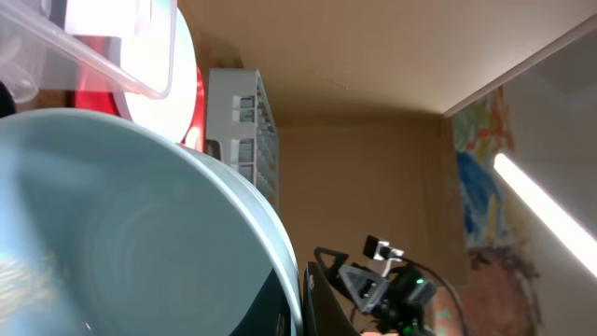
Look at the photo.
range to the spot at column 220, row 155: 0.599 metres.
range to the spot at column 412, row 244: 1.063 metres.
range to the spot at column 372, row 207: 1.091 metres.
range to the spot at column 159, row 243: 0.132 metres.
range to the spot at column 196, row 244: 0.129 metres.
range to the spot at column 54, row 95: 0.240 metres.
